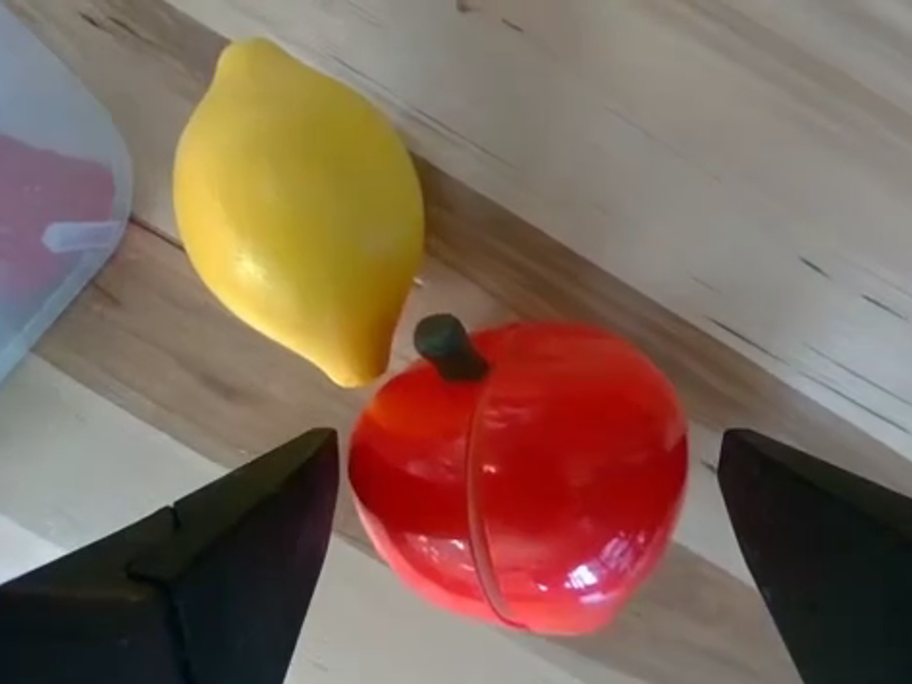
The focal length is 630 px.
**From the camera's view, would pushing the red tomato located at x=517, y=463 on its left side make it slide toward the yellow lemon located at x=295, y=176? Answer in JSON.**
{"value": "no"}

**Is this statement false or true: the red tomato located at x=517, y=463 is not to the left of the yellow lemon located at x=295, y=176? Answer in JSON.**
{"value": "true"}

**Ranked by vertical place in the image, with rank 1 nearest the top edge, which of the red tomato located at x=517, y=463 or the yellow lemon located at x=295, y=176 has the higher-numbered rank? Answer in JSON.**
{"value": "the red tomato"}

